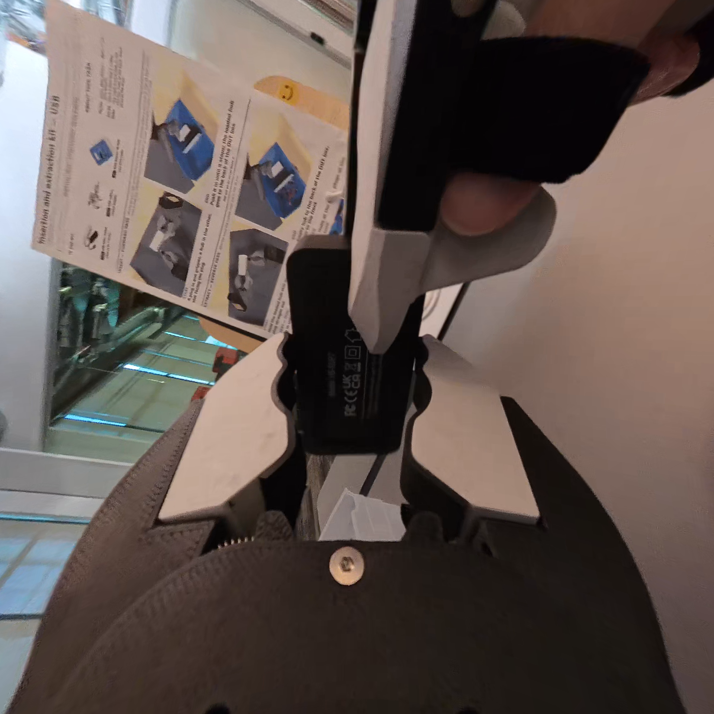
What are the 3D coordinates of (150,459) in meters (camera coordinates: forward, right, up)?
(0.072, -0.050, -0.025)

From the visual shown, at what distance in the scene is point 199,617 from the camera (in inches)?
1.74

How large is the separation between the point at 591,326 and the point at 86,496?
3877 mm

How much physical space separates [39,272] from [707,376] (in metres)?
3.252

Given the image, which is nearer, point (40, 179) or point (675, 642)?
point (675, 642)

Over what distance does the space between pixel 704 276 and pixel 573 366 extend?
0.316ft

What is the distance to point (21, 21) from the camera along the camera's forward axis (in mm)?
1737

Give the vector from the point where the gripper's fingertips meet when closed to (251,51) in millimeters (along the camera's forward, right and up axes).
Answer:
(2876, -1059, 3067)

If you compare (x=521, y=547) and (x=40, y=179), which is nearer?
(x=521, y=547)

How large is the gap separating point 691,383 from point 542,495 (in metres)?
0.213

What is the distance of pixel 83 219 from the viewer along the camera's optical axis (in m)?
0.395

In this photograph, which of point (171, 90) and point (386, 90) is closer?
point (386, 90)

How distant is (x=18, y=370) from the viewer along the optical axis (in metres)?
2.356

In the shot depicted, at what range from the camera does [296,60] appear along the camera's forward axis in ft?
10.270

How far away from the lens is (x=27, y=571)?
2196 millimetres

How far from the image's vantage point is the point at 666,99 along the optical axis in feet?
0.808

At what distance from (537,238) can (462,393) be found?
5.1 cm

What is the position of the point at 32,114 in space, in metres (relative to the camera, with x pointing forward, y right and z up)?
(1.864, -2.019, 1.510)

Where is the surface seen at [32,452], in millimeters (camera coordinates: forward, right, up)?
(2497, -2704, -798)

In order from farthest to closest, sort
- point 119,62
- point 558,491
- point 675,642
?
point 119,62
point 675,642
point 558,491

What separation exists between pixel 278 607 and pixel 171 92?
503mm

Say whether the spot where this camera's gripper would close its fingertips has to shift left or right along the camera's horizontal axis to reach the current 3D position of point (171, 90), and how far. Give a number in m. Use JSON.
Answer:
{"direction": "left", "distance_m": 0.215}

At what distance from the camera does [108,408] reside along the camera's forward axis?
393.9cm

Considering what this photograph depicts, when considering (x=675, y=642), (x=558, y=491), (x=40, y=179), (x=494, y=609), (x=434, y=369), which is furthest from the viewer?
(x=40, y=179)

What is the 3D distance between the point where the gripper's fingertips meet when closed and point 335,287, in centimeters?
3.9

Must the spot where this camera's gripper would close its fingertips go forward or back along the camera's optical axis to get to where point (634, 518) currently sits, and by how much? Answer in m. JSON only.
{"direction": "forward", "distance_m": 0.052}

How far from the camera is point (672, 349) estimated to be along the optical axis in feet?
0.664
